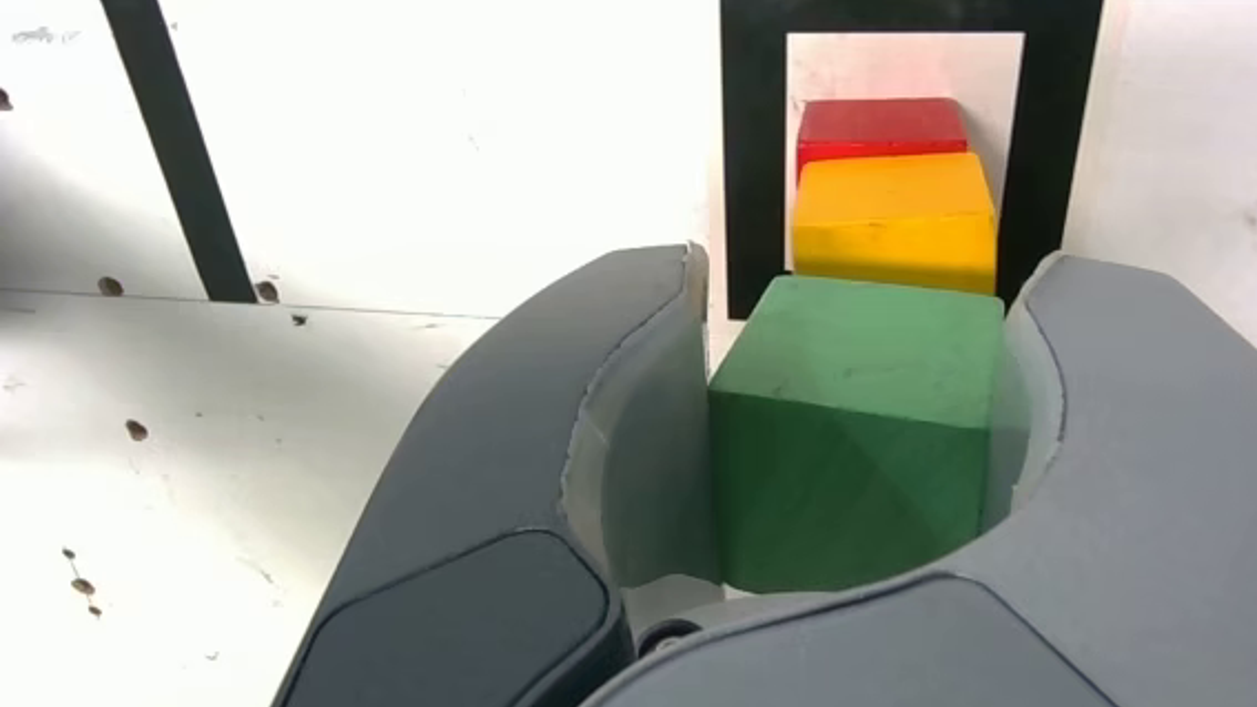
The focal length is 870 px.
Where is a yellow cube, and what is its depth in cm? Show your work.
Location: (896, 222)
Endpoints: (792, 222), (994, 222)
Span in pixels = 994 - 792 = 202 px
Real span ≈ 3.9 cm
Distance from the camera = focal length * real span / span in pixels = 870 * 3.9 / 202 = 16.8 cm
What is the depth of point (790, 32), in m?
0.232
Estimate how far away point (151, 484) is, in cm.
36.4
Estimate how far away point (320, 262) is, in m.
0.294
